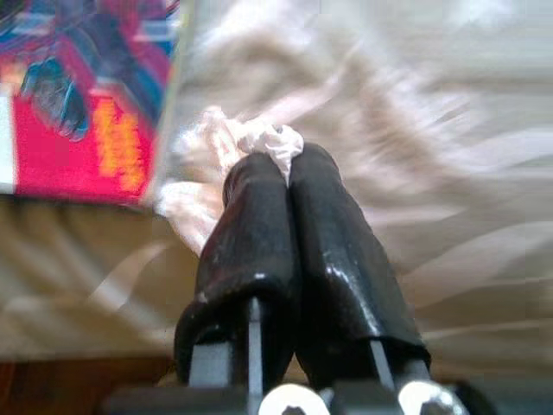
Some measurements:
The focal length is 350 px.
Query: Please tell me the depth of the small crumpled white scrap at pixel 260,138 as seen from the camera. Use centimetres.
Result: 11 centimetres
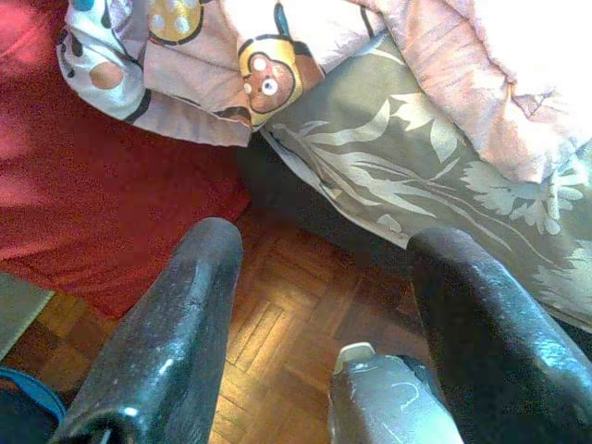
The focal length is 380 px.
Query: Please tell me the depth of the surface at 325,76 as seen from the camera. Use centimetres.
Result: 34 centimetres
